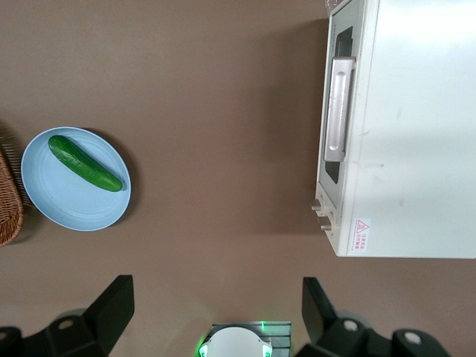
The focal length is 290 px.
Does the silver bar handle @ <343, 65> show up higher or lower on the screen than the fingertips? higher
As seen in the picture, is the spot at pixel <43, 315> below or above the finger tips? below
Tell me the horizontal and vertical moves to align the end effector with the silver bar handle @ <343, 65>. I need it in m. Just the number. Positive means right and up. 0.135, 0.168
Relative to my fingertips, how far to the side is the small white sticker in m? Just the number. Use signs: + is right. 0.179
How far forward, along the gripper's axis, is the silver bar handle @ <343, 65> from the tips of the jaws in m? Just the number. 0.223
